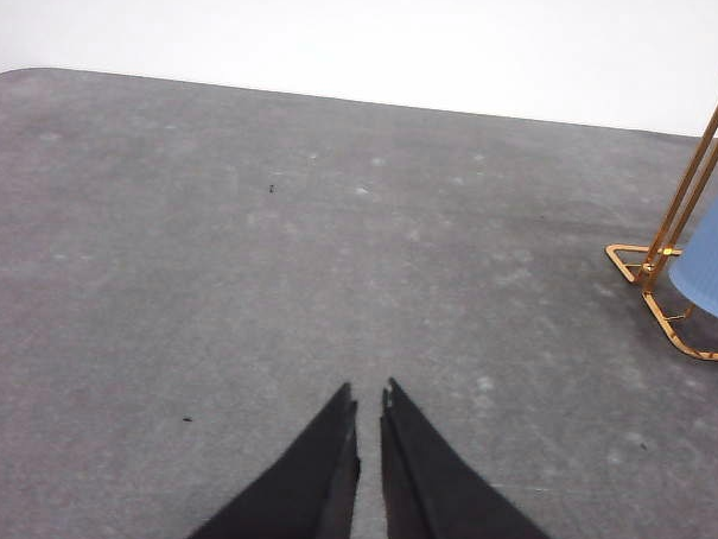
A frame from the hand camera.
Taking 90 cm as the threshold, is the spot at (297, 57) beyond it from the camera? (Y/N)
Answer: N
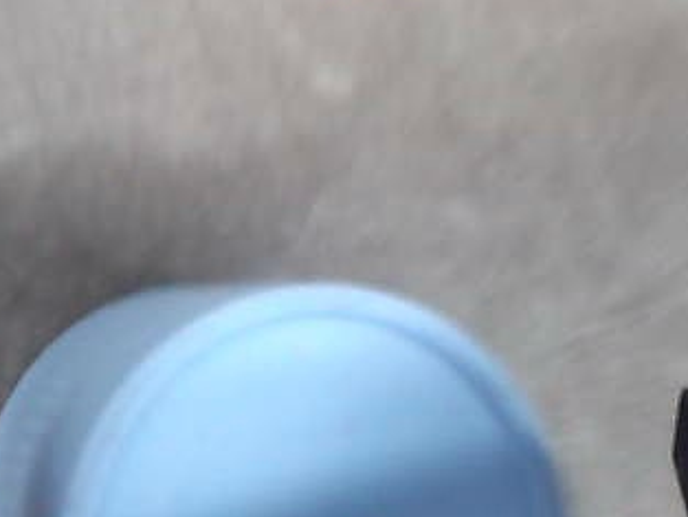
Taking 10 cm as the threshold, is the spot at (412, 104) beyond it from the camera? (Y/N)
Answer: Y
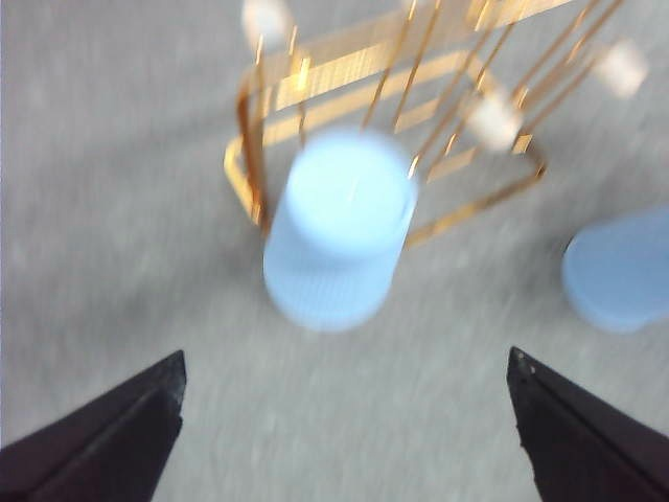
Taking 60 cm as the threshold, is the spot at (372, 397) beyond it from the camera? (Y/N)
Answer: N
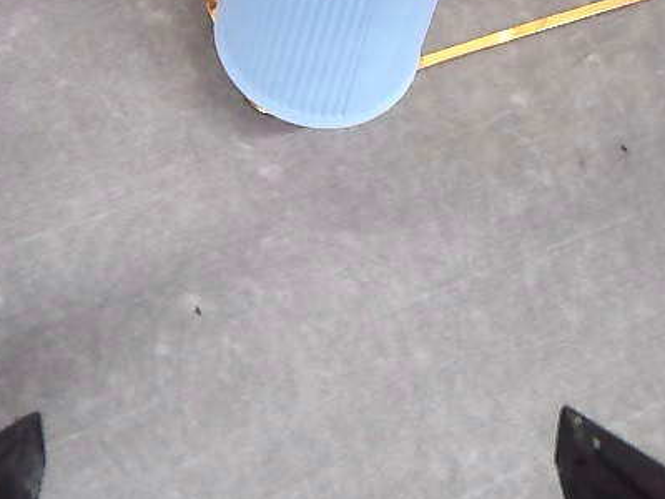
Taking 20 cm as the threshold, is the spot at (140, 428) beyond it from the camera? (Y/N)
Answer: Y
